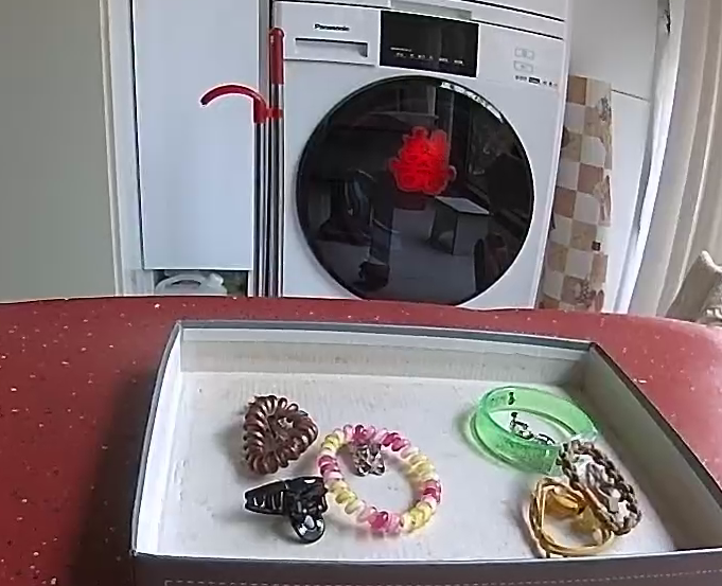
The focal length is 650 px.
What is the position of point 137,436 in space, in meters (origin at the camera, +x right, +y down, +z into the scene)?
(-0.124, 0.078, 0.342)

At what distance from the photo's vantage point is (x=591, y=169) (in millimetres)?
1443

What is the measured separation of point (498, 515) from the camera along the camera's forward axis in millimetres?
309

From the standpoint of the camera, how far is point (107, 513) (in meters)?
0.278

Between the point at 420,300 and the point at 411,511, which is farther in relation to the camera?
the point at 420,300

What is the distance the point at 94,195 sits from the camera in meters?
0.958

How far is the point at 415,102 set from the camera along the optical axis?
1273 mm

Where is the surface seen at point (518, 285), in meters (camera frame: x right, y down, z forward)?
(0.357, -0.029, 1.457)

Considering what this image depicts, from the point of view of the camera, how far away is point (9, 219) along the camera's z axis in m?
0.941

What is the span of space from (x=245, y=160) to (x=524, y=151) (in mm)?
575

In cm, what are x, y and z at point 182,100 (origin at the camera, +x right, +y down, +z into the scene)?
(-32.4, -39.2, 122.7)

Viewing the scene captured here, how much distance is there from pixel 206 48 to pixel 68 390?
38.81 inches

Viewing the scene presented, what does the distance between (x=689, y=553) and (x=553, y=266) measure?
1.308 metres

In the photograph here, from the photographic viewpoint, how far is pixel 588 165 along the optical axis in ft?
4.729

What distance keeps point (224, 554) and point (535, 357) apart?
27.1cm

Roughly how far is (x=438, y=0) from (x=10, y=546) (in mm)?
1228

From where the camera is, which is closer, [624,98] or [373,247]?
[373,247]

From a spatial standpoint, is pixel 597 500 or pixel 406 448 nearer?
pixel 597 500

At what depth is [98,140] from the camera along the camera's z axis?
3.048ft

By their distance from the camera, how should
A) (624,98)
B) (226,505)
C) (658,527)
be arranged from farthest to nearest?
(624,98)
(658,527)
(226,505)

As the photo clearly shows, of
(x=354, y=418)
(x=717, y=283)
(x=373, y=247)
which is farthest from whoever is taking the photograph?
(x=373, y=247)

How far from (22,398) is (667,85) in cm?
164.4

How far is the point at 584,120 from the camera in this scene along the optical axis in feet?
4.615
